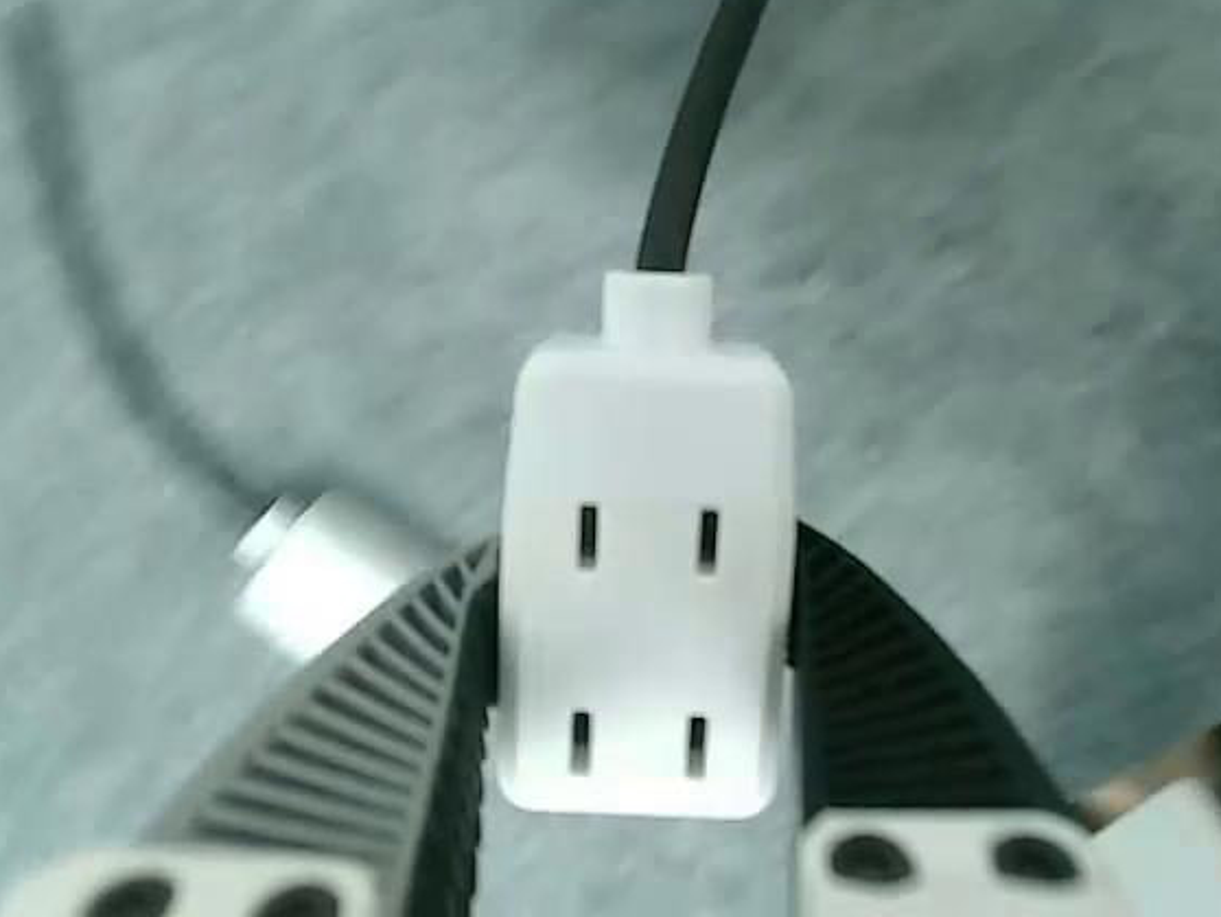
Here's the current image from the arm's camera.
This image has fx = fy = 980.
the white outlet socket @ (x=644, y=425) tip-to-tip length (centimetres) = 6.1
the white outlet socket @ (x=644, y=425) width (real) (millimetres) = 32
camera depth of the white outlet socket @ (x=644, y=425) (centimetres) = 10.8
